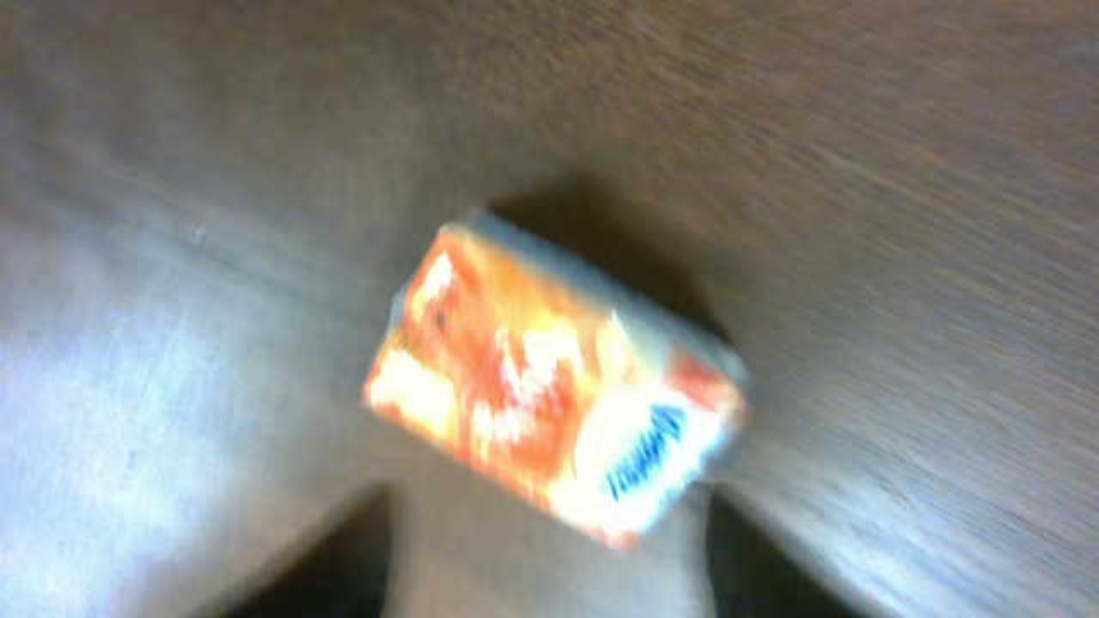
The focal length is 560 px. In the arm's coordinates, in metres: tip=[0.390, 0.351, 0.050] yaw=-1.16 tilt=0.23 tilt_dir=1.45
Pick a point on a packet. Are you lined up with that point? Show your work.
Packet: pixel (546, 376)
Spot straight below the gripper: (568, 433)
Gap right in the picture: about -0.005 m
Gap up in the picture: about 0.012 m
Picture right, in the arm's axes = (cos(yaw), sin(yaw)) = (cos(-1.16), sin(-1.16)) = (0.399, -0.917)
Picture up, in the arm's axes = (-sin(yaw), cos(yaw)) = (0.917, 0.399)
Move = gap right * picture right + gap up * picture up = -0.005 * (0.399, -0.917) + 0.012 * (0.917, 0.399) = (0.009, 0.009) m
Goal = tip + move = (0.390, 0.351) + (0.009, 0.009) = (0.399, 0.360) m
Length of the move = sqrt(0.009^2 + 0.009^2) = 0.013 m
Lined up (within 0.02 m)? 0.013 < 0.02, so yes
